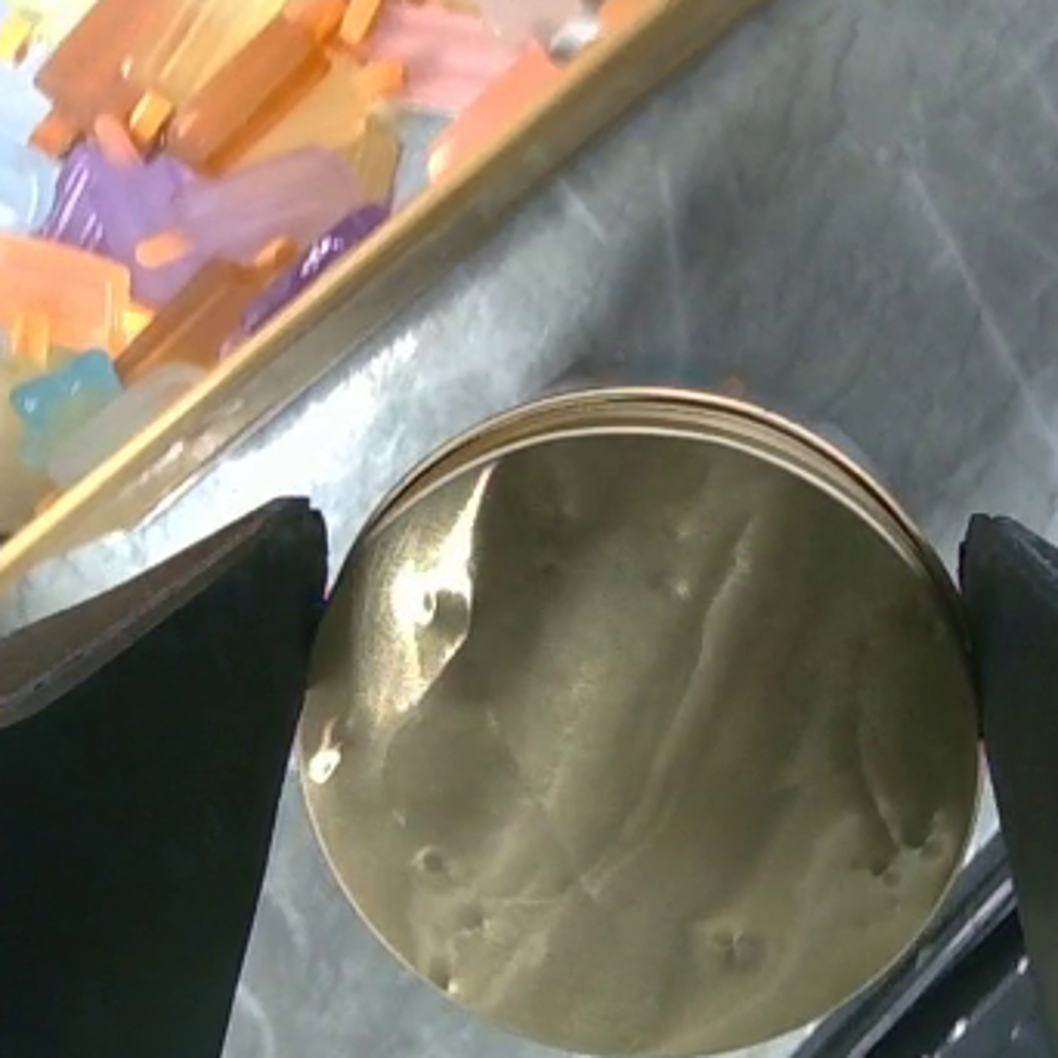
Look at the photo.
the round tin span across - 7.3 cm
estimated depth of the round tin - 12.9 cm
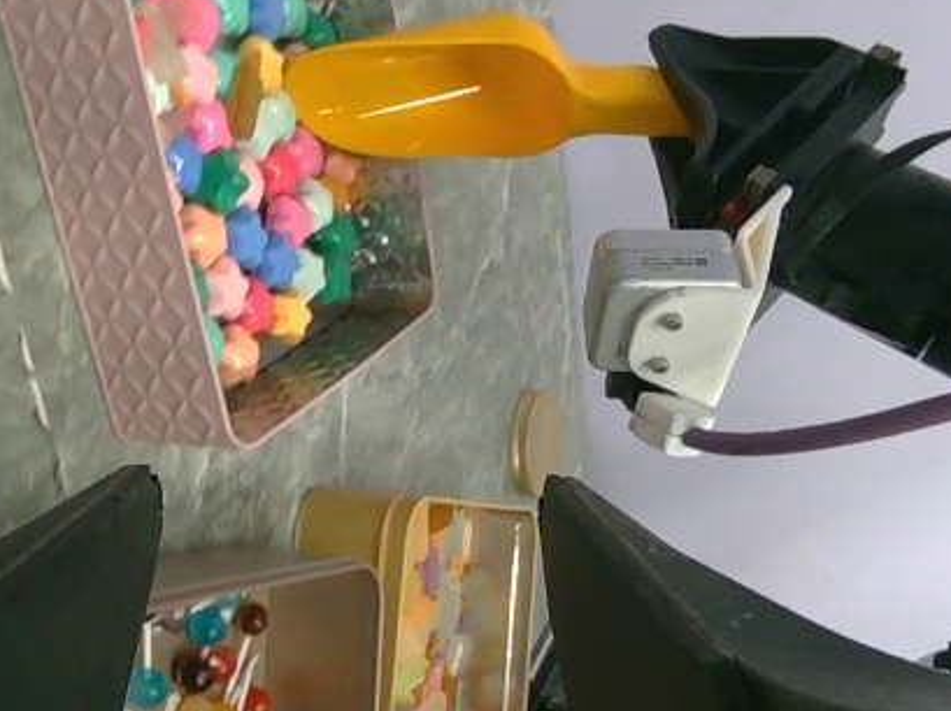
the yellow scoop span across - 5.6 cm
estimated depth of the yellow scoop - 37.0 cm
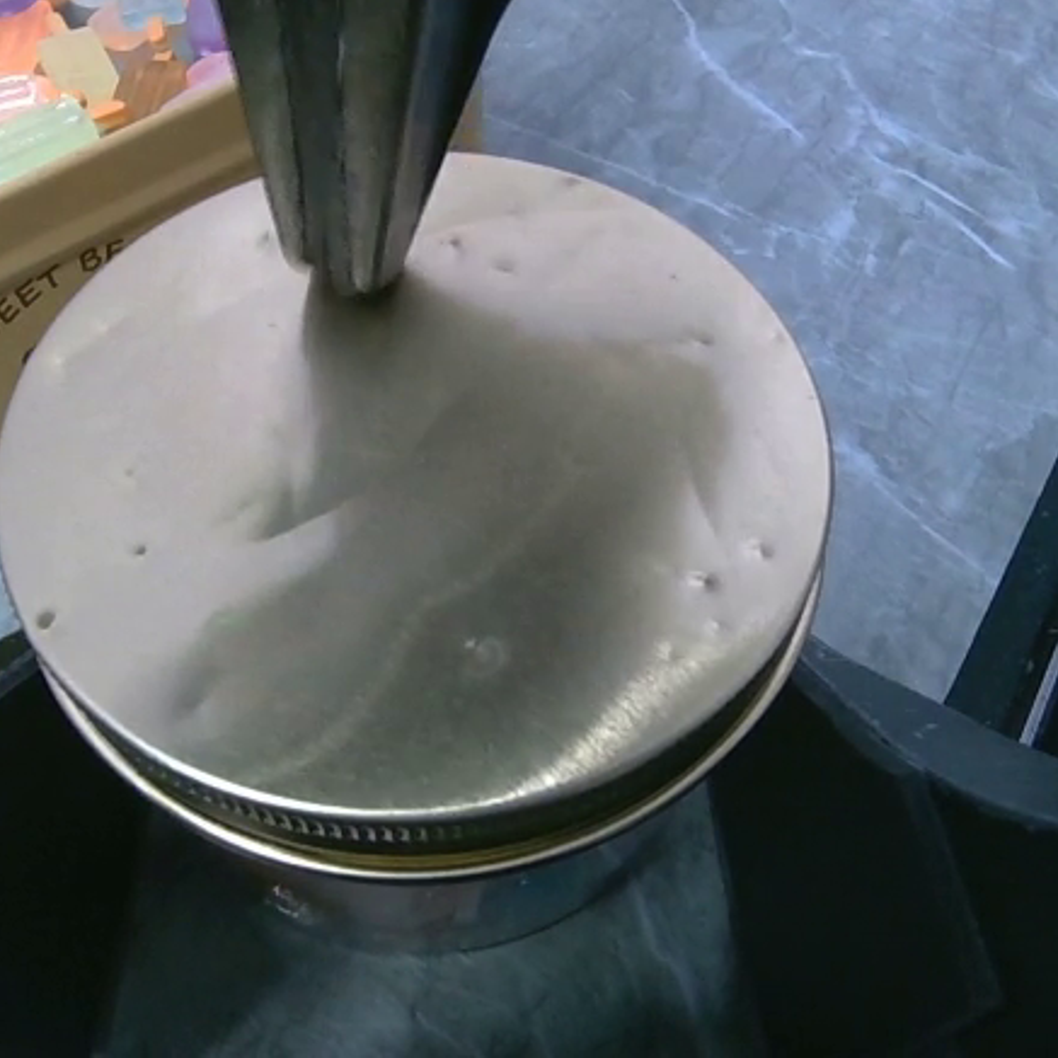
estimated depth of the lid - 8.2 cm
